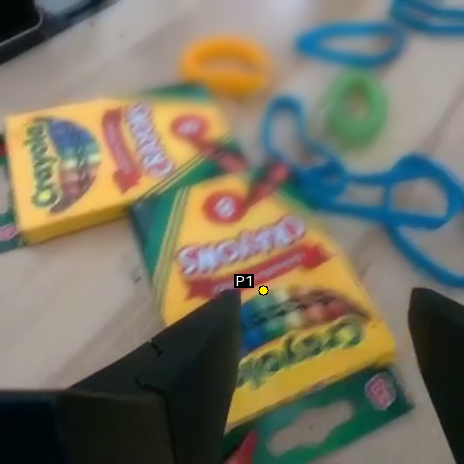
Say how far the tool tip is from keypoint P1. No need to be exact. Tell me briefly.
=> Straight-line range from the fingertips to keypoint P1: 47 mm.
